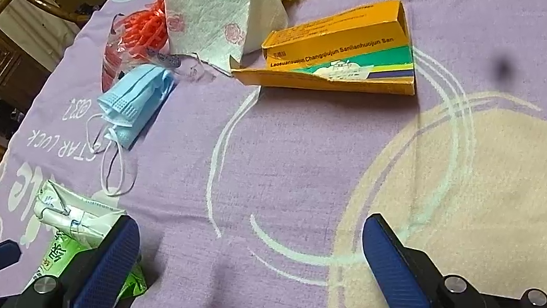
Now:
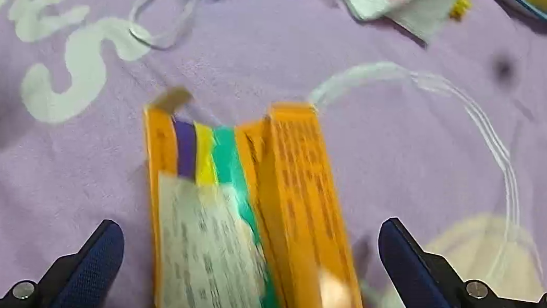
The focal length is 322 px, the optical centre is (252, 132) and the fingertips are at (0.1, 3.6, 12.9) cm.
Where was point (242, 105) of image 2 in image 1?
[178, 193]
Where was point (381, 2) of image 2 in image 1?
[236, 49]
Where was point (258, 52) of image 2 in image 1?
[176, 152]
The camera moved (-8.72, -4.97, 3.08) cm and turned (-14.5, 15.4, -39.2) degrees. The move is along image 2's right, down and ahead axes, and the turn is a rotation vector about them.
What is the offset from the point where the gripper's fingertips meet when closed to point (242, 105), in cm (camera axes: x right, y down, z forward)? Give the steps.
Same point in image 1: (178, 193)
Lens distortion: small
With the camera's turn undone = (178, 193) rotated by (14.5, -15.4, 39.2) degrees = (87, 20)
Disparity in x = 87 - 242 = -155 px
Pixels from centre = 87 - 252 = -165 px
Depth = (focal length * move right - pixels from centre * move ahead) / disparity = (322 * (-8.72) - (-165) * 3.08) / (-155) = (-2807.84 - (-508.2)) / (-155) = -2299.64 / (-155) = 14.8 cm
Right of the camera = (x - centre x) * depth / focal length = (242 - 252) * 14.8 / 322 = -0.5 cm
Down from the camera = (y - centre y) * depth / focal length = (105 - 132) * 14.8 / 322 = -1.2 cm
From the fingertips = (right, down, depth) - fingertips = (-0.5, -1.2, 14.8) - (0.1, 3.6, 12.9) = (-0.6, -4.8, 1.9) cm
Is that point where the fingertips would close? no
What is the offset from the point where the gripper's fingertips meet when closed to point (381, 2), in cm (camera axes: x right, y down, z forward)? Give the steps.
Same point in image 1: (236, 49)
Lens distortion: too large to triangulate
Depth: about 17.8 cm
Right of the camera: about 8.1 cm
Down from the camera: about -8.1 cm
From the fingertips = (right, down, depth) - fingertips = (8.1, -8.1, 17.8) - (0.1, 3.6, 12.9) = (8.0, -11.7, 4.9) cm
Is that point where the fingertips would close? no
